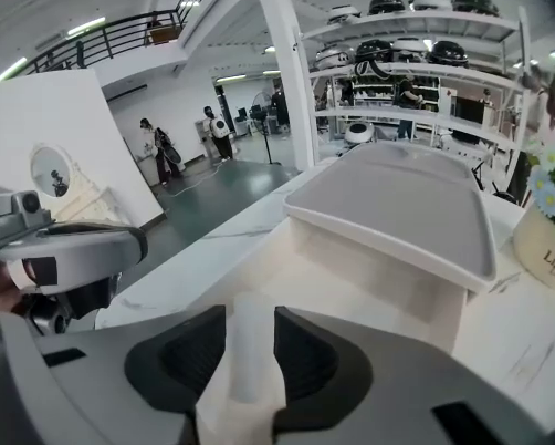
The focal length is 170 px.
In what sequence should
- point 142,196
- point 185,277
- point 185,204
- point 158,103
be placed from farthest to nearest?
1. point 158,103
2. point 185,204
3. point 142,196
4. point 185,277

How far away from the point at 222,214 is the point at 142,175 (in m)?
1.123

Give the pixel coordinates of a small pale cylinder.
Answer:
(250,348)

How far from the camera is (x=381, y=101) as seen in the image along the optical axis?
14.277 ft

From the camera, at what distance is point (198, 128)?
4.111 meters

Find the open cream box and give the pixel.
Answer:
[387,287]

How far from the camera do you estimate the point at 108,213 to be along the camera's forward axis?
3.806 ft

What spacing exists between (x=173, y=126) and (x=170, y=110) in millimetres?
458

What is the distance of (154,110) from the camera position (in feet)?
10.161

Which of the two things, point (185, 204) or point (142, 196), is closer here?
point (142, 196)

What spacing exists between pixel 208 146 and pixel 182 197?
2.743 m

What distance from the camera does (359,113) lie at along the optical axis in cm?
138.9

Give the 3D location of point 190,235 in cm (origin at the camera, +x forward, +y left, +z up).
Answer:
(164.4, 93.1, -13.8)

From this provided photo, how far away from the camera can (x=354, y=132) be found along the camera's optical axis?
1.602m

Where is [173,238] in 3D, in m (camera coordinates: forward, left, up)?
(1.639, 1.160, -0.180)

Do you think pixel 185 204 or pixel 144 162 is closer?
pixel 185 204

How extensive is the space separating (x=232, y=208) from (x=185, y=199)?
1.053 metres

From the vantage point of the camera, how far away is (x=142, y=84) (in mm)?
2577

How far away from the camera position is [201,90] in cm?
370.9
